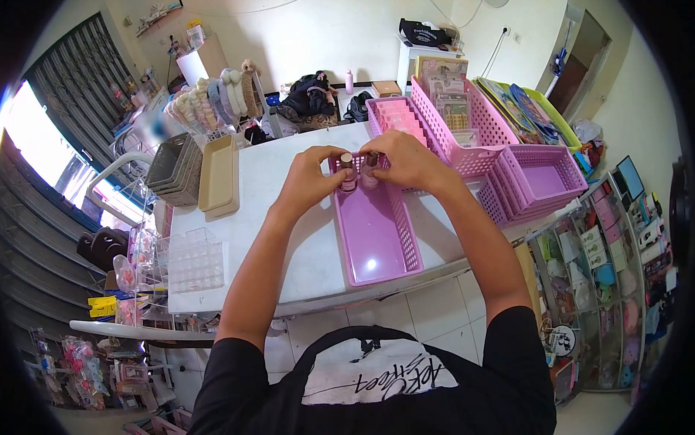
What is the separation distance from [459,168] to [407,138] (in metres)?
0.175

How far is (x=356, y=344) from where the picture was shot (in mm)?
370

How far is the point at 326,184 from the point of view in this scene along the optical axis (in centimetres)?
36.1

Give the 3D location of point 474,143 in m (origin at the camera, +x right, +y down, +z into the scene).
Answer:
(0.302, -0.173, 0.461)

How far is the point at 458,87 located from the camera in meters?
0.439

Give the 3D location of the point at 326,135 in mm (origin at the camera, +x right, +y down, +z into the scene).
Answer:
(-52, -204, 540)

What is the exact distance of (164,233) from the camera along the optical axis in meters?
0.500

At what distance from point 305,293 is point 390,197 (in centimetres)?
24.6

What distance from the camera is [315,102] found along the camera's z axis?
1993 mm

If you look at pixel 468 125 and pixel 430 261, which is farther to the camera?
pixel 468 125

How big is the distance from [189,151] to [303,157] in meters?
0.300

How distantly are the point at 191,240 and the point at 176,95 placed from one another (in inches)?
19.71

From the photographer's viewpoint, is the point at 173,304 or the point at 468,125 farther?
the point at 468,125

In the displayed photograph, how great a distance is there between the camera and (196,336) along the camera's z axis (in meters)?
0.624

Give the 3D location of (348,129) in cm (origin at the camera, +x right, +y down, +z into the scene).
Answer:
(0.3, -22.3, 54.8)

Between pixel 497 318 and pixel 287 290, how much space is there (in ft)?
1.199

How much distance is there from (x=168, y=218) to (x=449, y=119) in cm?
82.1

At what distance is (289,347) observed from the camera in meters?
1.261

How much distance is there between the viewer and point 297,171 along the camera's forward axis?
0.349 metres

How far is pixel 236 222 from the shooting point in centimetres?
44.6
